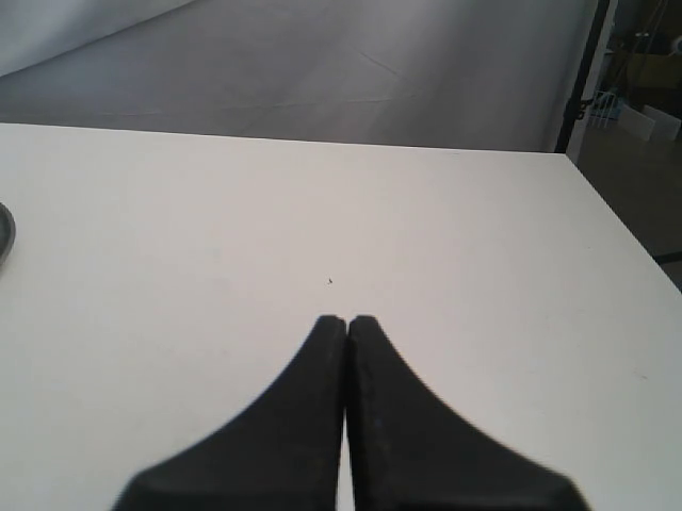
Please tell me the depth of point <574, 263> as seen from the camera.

46.9 centimeters

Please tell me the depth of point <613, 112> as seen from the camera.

300.2 centimeters

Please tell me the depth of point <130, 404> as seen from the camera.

31.0 centimeters

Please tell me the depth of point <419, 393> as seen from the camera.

8.2 centimeters

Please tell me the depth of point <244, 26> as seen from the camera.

89.0 centimeters

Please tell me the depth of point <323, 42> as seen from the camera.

89.4 centimeters

